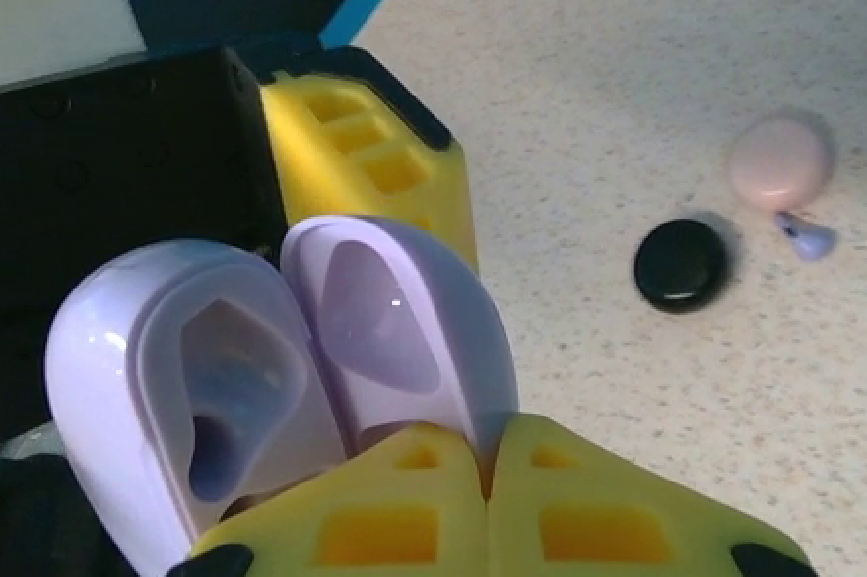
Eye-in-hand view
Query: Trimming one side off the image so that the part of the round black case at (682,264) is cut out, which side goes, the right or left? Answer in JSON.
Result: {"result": "right"}
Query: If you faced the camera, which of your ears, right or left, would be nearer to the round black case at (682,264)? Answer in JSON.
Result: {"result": "left"}
